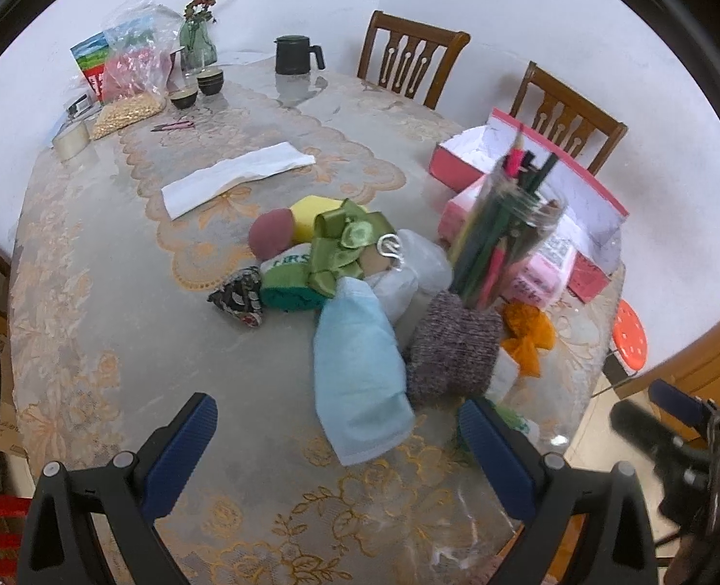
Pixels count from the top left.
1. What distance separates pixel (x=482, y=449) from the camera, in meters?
0.087 m
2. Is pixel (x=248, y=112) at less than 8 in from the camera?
nope
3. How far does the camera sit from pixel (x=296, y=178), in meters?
0.335 m
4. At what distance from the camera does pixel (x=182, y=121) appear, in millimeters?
416 mm
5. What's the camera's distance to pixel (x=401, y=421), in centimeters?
17.2 cm
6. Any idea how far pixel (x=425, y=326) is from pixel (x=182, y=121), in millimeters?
558 mm
